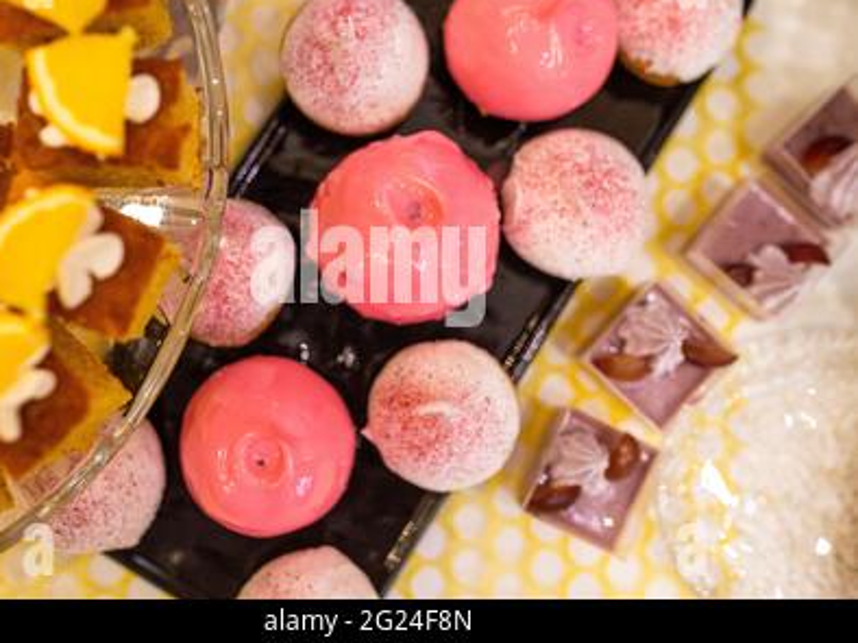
width across the pink glaze at (399, 216) = 0.06 meters
range the purple mousse dessert at (658, 354) to the pink glaze at (399, 216) = 0.11 meters
